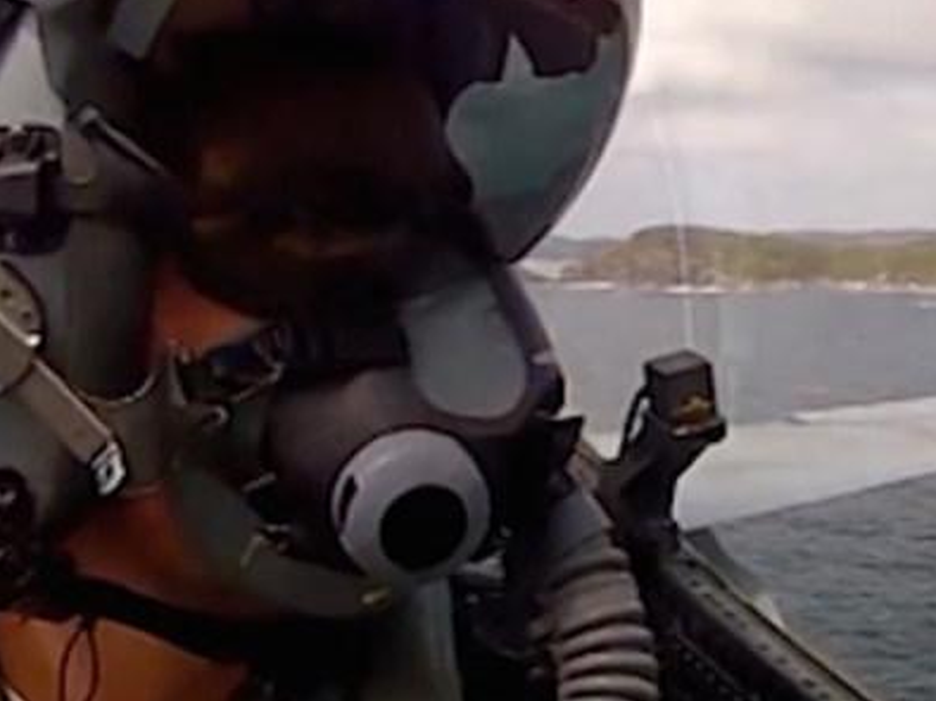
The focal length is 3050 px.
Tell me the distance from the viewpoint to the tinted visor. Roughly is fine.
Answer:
~108 cm
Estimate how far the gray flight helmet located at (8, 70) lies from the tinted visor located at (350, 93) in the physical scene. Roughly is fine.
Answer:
~13 cm
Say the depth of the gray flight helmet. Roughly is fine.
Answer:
~111 cm
